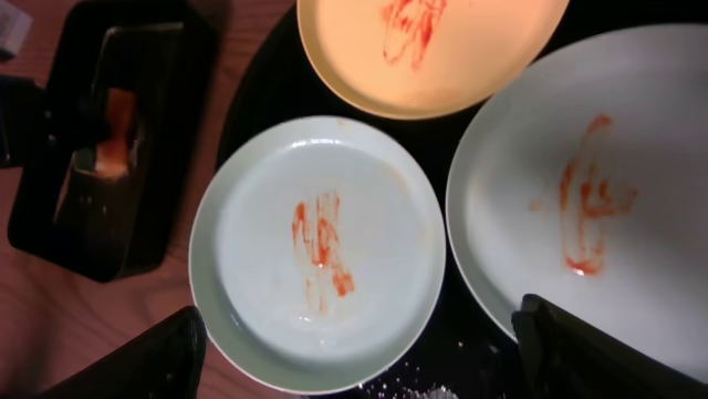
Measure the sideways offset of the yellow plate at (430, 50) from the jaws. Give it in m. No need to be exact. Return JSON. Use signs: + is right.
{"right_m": 0.05}
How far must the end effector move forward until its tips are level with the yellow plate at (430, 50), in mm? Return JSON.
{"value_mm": 198}
